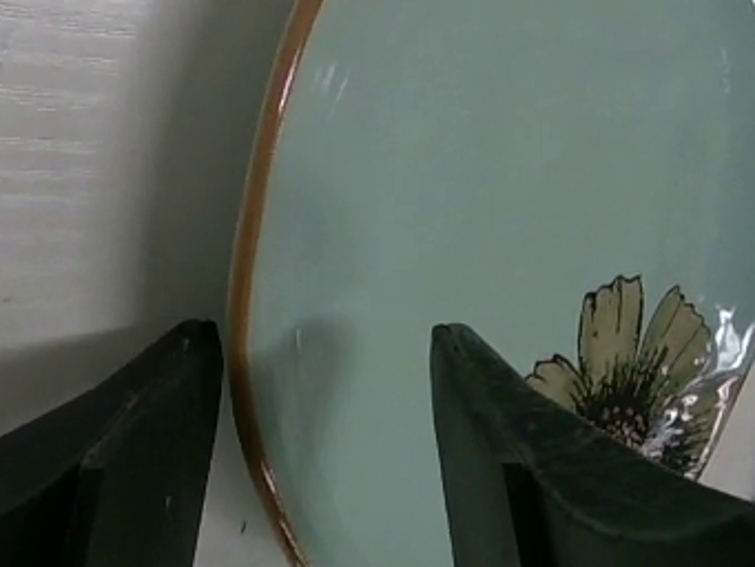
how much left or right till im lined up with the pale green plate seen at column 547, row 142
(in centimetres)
Around 5 cm to the right.
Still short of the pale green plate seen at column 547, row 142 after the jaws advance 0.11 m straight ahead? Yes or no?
no
